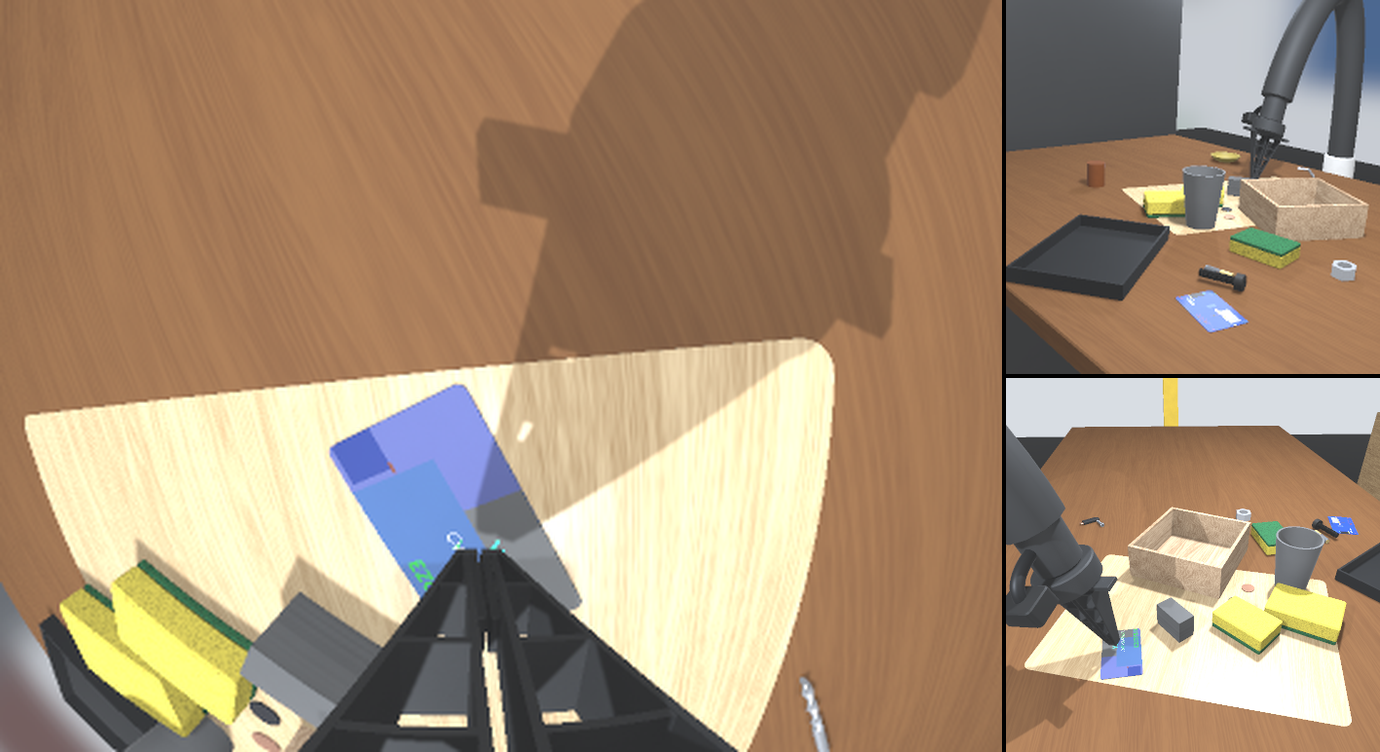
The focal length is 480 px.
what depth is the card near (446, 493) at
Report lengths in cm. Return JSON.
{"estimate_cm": 15}

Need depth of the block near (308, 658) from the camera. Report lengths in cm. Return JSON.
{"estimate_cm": 15}

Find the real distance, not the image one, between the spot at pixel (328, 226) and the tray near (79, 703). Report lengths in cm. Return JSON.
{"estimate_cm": 68}

